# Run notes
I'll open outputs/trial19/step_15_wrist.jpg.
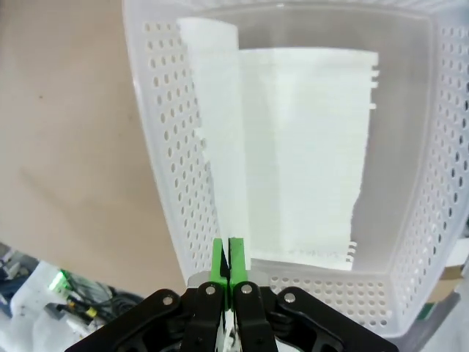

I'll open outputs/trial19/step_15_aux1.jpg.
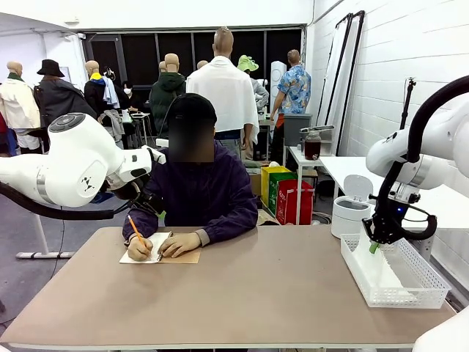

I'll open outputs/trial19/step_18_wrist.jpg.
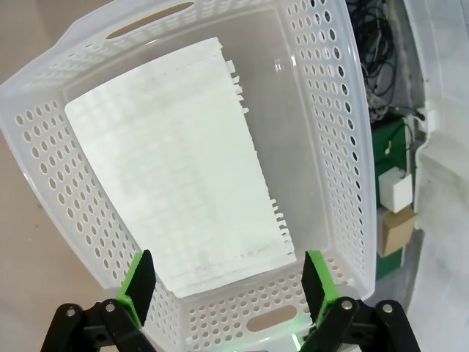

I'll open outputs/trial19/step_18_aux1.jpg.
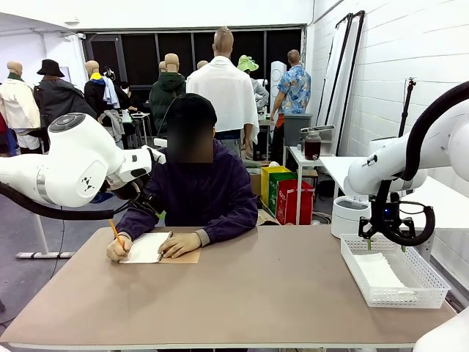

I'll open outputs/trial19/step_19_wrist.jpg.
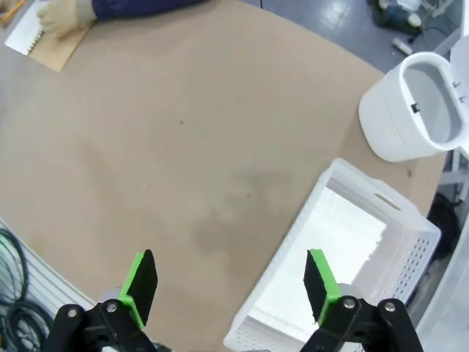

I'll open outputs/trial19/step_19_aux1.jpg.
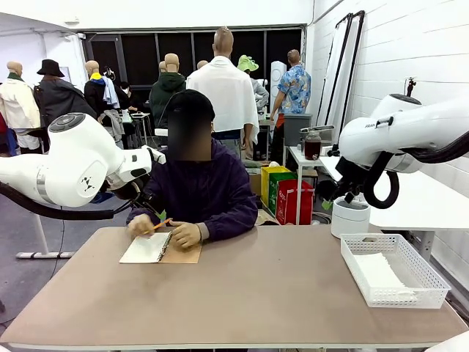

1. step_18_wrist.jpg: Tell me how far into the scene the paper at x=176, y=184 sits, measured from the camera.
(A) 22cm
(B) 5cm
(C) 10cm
A
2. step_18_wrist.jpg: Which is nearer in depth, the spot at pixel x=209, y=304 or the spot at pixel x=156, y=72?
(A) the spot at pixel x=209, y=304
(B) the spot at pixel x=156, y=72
B
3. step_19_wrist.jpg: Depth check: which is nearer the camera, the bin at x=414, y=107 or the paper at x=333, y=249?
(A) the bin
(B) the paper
A
